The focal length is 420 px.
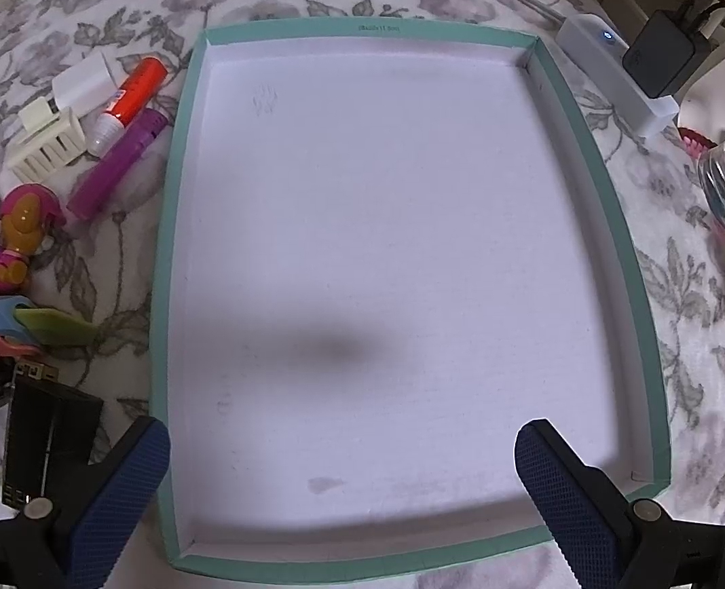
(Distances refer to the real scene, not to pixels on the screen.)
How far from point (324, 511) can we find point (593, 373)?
0.149m

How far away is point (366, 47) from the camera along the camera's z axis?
0.243m

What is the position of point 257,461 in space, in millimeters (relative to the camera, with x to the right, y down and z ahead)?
(-45, 73, 168)

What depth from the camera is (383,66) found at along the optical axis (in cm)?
24.5

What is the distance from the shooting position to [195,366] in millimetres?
178

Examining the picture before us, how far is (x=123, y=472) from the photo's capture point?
7.5cm

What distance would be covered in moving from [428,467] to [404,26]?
0.842 ft

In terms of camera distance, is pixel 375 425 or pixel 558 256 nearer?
pixel 375 425

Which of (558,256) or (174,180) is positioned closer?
(174,180)

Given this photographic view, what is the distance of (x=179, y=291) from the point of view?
0.583ft

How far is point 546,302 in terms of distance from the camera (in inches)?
7.94

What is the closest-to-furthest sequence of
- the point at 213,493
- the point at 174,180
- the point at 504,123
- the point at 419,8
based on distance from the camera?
the point at 213,493, the point at 174,180, the point at 504,123, the point at 419,8

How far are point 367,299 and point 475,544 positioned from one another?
12.1cm

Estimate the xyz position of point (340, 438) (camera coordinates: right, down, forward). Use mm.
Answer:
(-9, 62, 174)

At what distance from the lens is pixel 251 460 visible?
16.7 centimetres

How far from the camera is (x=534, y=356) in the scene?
0.630 ft

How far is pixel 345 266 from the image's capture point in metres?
0.199

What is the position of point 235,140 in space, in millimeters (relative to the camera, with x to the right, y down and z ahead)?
(-71, -87, 218)

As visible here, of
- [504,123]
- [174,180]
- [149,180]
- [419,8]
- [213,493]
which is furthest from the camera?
[419,8]

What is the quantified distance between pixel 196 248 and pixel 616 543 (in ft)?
0.665

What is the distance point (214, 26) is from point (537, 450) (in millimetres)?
331

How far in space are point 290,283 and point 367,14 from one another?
22.6 centimetres

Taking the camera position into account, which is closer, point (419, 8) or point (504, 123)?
point (504, 123)
